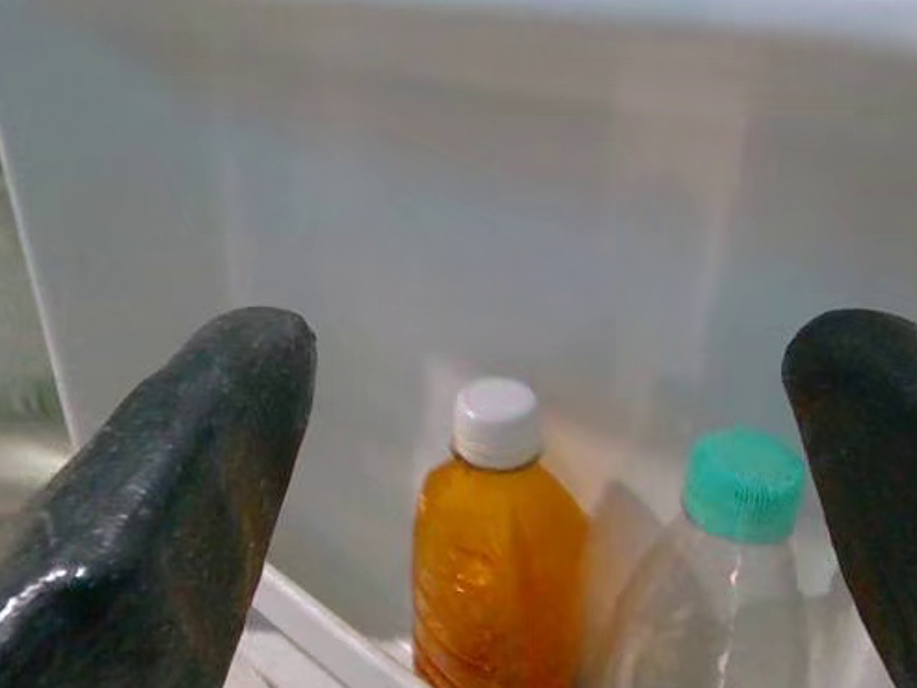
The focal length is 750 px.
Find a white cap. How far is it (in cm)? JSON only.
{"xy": [499, 436], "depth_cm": 24.7}
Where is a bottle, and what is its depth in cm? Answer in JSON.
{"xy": [499, 527], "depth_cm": 24.7}
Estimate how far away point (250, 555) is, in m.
0.077
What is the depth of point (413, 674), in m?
0.283
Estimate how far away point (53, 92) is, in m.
0.288
